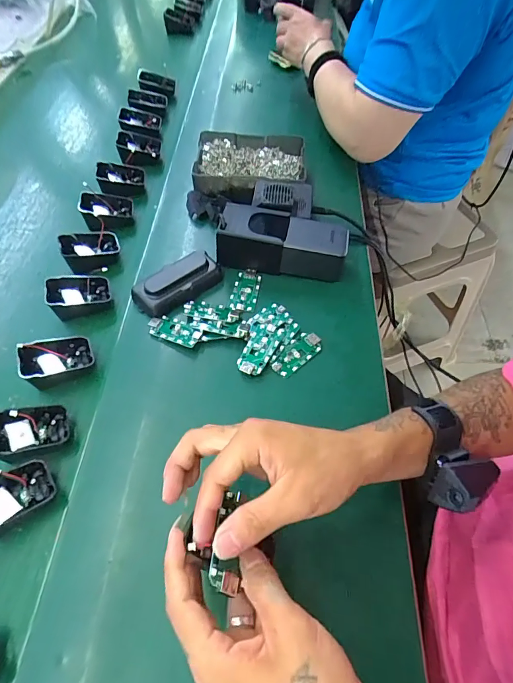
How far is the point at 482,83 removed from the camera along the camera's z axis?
56.0 cm

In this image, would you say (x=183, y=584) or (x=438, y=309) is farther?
(x=438, y=309)

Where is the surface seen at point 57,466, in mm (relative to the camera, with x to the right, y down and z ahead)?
(-195, 122, 386)

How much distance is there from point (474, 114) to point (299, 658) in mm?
733

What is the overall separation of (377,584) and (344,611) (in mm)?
34

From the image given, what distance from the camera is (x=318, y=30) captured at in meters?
0.653

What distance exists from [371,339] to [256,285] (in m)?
0.153

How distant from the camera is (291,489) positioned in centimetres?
24.9

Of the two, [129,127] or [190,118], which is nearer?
[129,127]

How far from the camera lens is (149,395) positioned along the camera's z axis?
402 mm

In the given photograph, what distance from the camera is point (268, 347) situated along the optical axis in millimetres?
431

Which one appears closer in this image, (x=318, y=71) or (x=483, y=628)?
(x=483, y=628)

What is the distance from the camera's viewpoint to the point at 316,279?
19.53 inches

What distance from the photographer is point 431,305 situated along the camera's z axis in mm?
1196

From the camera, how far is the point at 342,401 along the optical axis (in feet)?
1.339

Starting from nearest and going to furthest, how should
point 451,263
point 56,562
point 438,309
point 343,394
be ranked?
1. point 56,562
2. point 343,394
3. point 451,263
4. point 438,309

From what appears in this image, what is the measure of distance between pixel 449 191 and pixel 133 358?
0.633 metres

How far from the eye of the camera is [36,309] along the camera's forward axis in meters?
0.480

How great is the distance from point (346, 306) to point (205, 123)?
49.4 centimetres

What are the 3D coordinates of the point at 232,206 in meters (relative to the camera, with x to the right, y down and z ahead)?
(-0.030, -0.166, 0.484)

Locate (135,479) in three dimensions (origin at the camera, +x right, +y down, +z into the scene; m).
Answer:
(-0.110, 0.125, 0.357)

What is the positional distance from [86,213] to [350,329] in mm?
380

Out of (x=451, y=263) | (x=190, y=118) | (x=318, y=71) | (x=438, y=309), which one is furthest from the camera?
(x=438, y=309)
